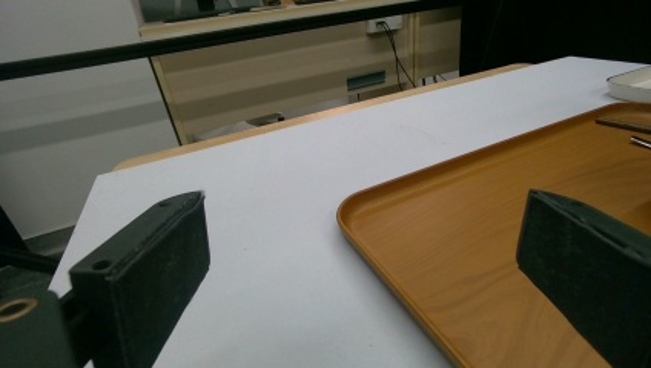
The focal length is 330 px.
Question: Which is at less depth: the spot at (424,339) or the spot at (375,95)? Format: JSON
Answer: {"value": "spot at (424,339)"}

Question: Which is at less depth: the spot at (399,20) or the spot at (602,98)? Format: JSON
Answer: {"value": "spot at (602,98)"}

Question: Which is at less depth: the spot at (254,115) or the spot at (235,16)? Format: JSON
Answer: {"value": "spot at (235,16)"}

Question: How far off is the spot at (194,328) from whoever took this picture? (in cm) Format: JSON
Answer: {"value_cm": 18.8}

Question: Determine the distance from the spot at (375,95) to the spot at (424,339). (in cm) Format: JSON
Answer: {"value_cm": 156.1}

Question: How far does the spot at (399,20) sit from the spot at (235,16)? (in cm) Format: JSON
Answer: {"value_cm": 74.8}

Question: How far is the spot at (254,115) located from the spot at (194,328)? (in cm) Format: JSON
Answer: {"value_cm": 134.0}

